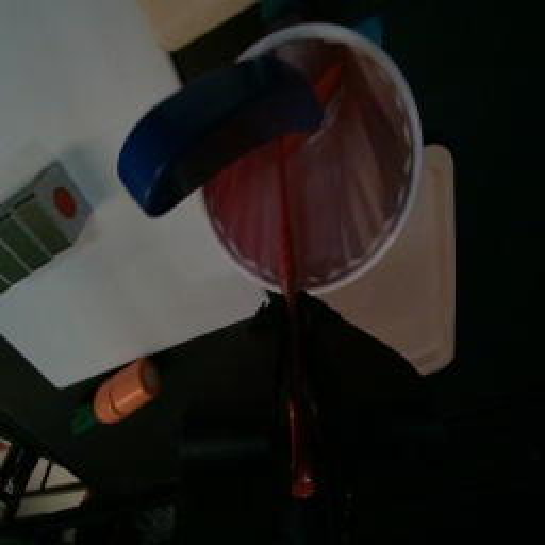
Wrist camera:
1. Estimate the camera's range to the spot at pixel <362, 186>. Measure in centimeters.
I'd estimate 18 cm.
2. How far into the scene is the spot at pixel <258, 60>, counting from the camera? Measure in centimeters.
12 cm from the camera.
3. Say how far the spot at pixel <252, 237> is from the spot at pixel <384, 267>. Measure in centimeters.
~18 cm
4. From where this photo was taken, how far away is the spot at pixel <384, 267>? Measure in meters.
I'd estimate 0.32 m.
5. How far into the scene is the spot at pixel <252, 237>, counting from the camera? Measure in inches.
The spot at pixel <252, 237> sits about 7 in away.
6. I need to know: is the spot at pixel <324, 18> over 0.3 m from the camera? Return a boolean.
false
